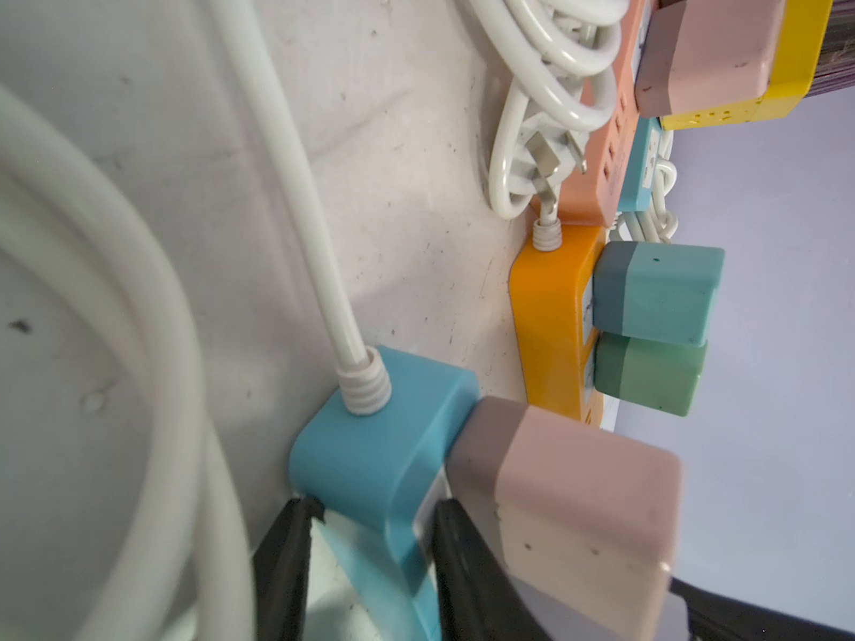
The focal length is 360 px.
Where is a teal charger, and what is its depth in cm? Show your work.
Location: (654, 281)
Endpoints: (649, 340), (662, 243)
Size in pixels = √((662 − 649)² + (340 − 243)²) = 98 px
Actual size ≈ 4.5 cm
Depth = focal length × actual size / size in pixels = 360 × 4.5 / 98 = 16.5 cm
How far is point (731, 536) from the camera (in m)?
0.498
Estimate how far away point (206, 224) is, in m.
0.072
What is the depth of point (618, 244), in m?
0.181
